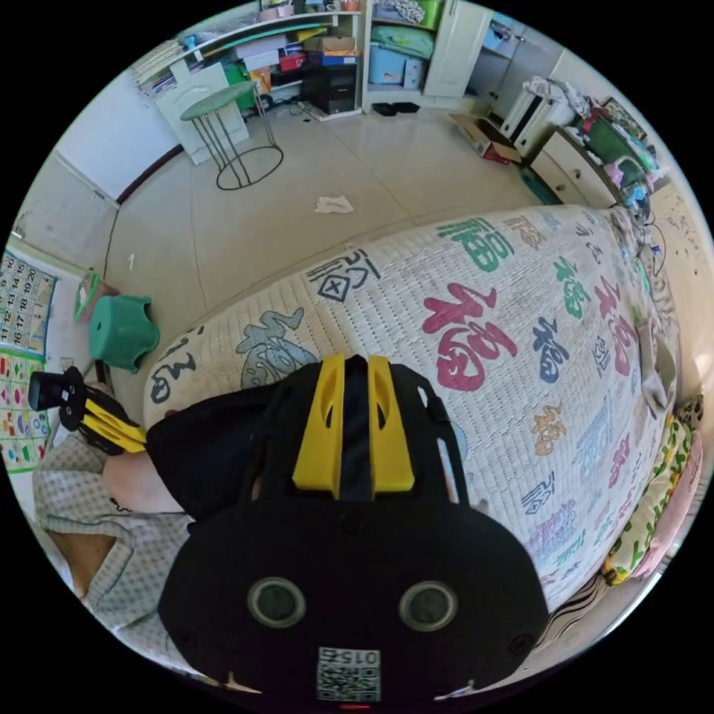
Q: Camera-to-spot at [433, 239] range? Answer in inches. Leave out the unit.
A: 9.1
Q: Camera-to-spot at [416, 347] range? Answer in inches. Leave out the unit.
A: 8.4
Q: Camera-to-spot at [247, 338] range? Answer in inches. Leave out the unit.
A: 8.1
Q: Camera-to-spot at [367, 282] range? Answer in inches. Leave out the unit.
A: 8.5
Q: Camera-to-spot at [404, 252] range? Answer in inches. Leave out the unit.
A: 8.9
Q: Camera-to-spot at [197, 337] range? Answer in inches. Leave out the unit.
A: 8.7
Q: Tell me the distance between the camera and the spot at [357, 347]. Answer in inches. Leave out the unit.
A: 8.3
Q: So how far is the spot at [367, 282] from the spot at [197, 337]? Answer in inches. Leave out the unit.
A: 8.6
